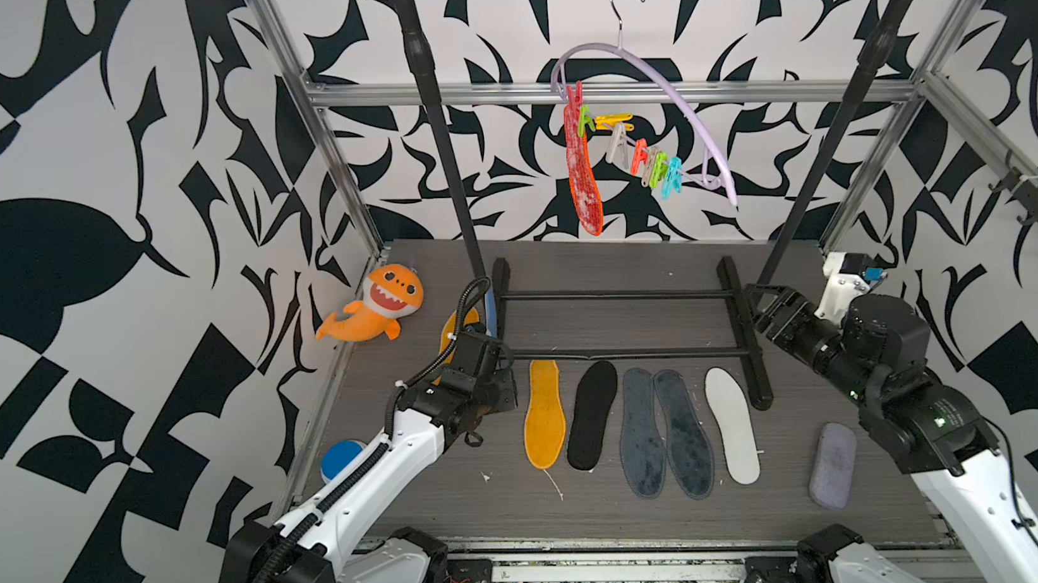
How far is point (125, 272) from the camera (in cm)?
58.4
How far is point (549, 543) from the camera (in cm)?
81.3
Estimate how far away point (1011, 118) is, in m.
0.75
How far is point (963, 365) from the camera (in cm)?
84.3
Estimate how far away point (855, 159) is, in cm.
108.7
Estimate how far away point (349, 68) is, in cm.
90.1
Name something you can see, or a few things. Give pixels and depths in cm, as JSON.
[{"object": "black foam insole", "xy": [597, 388], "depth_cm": 97.9}, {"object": "grey fabric case", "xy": [831, 476], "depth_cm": 83.5}, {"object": "orange shark plush toy", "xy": [393, 292], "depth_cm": 102.5}]
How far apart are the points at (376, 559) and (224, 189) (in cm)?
60.3
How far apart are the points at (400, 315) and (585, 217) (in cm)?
47.4
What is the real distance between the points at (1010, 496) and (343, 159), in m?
1.22
